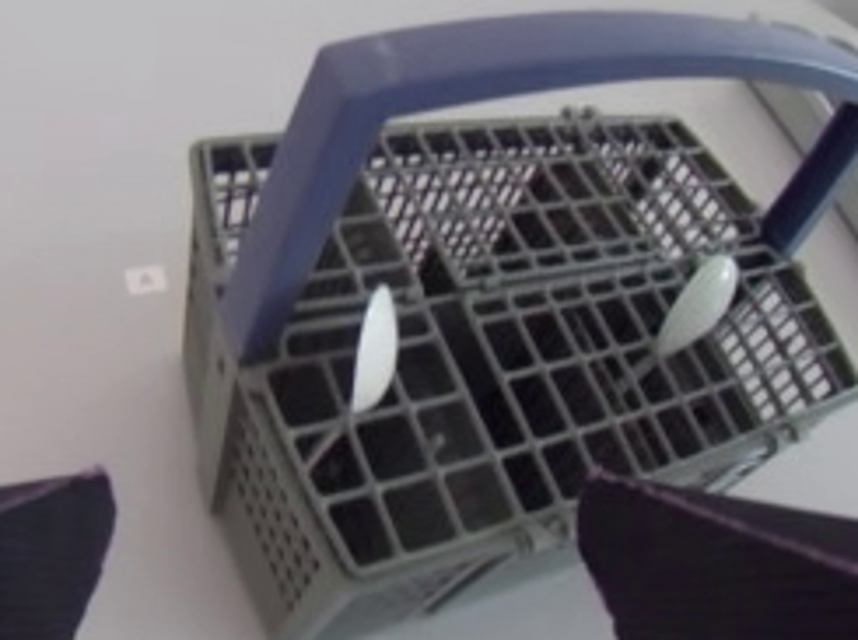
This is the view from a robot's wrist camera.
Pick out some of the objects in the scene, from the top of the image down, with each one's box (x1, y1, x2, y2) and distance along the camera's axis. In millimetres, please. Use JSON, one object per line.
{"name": "white spoon", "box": [623, 255, 739, 385], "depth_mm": 217}
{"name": "white spoon", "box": [305, 283, 399, 469], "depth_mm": 195}

